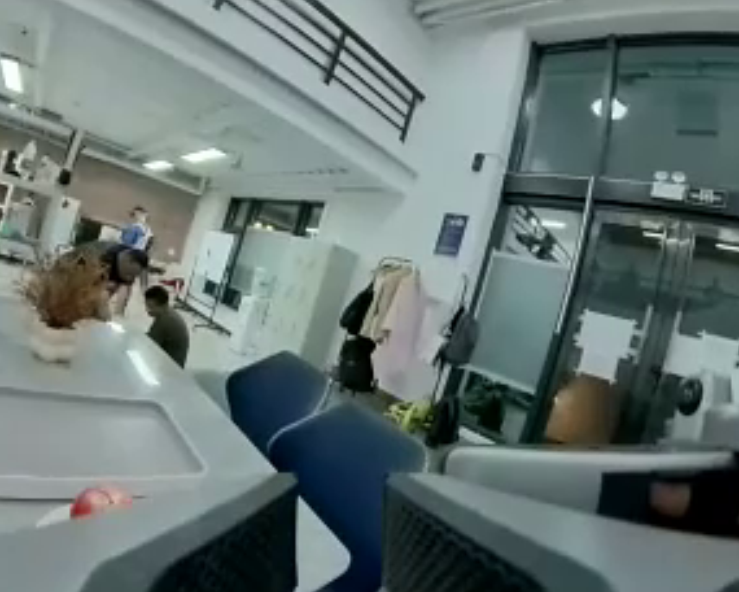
Let me know whether the spot at pixel x=672, y=364 is farther from the camera than 1m. (yes/no) Yes.
State how much farther from the camera the spot at pixel x=429, y=40 is than the spot at pixel x=551, y=16. Roughly is fine. 1.0m.
Looking at this photo, what's the depth of the spot at pixel x=659, y=146? Roughly is fine. 3.0m.
Please tell me whether the spot at pixel x=149, y=115 or the spot at pixel x=641, y=292 is farther from the camera. The spot at pixel x=149, y=115.
how far away is the spot at pixel x=117, y=344 from the camera in this shot
Roughly is fine. 1.0m.
